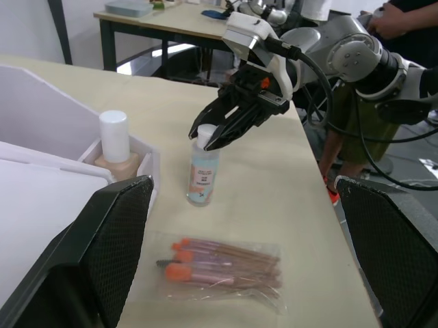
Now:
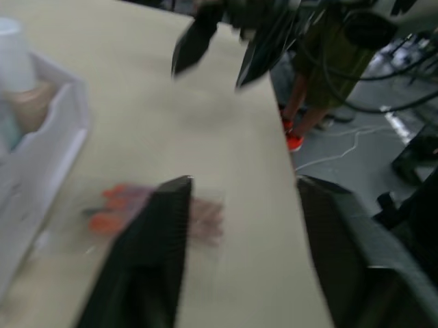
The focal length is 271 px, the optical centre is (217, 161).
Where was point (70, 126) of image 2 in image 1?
hidden
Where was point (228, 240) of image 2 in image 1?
[288, 292]
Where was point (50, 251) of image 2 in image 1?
[134, 296]
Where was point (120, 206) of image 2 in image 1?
[189, 258]
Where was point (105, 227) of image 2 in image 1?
[178, 277]
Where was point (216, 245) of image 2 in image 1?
[277, 296]
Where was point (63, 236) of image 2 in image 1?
[144, 283]
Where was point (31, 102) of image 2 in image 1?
[125, 170]
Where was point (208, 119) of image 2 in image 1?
[256, 179]
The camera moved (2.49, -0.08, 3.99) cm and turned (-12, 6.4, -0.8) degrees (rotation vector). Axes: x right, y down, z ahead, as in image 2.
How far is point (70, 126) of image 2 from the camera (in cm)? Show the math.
Match in image 1: hidden, so can't triangulate
Estimated depth: about 24.2 cm
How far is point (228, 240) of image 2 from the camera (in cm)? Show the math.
Match in image 1: (288, 292)
Lens distortion: small
With the camera's turn undone = (288, 292) rotated by (12, -6.4, 0.8) degrees = (251, 226)
Parallax in x = 251 - 228 = 23 px
Pixels from centre = 251 - 217 = 34 px
Depth = (focal length * move right - pixels from centre * move ahead) / parallax = (271 * 2.49 - 34 * 3.99) / 23 = (674.79 - 135.66) / 23 = 539.13 / 23 = 23.4 cm
